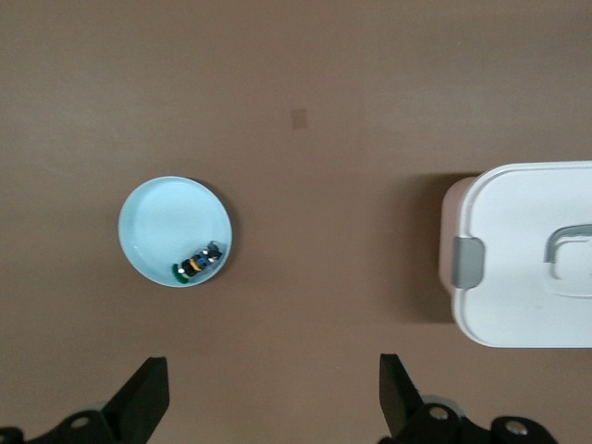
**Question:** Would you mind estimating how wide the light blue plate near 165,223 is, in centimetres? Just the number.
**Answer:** 18.8

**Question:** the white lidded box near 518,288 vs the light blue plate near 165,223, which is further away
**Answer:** light blue plate

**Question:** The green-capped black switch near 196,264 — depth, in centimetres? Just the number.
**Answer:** 57.2

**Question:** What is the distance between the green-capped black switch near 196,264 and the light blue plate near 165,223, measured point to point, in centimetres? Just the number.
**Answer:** 9.2

